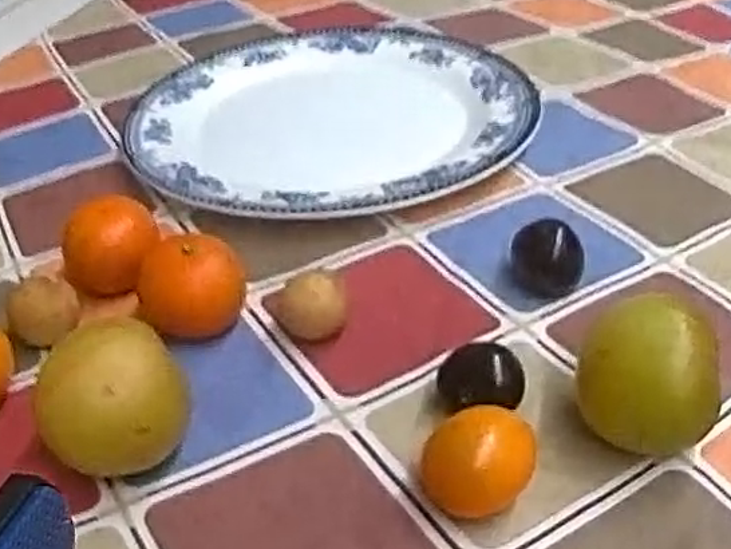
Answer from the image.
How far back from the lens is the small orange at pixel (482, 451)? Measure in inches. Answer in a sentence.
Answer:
The camera sees the small orange at pixel (482, 451) at a depth of 9 in.
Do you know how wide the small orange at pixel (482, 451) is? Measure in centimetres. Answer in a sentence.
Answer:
The small orange at pixel (482, 451) is approximately 3 cm in width.
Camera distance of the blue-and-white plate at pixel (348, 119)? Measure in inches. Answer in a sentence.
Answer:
The blue-and-white plate at pixel (348, 119) sits 17 in from the camera.
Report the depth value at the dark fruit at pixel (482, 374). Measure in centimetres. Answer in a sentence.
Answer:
The distance from the camera to the dark fruit at pixel (482, 374) is 25 cm.
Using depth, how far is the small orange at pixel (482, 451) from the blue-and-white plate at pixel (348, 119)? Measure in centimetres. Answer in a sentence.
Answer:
The vector from the small orange at pixel (482, 451) to the blue-and-white plate at pixel (348, 119) has a length of 26 cm.
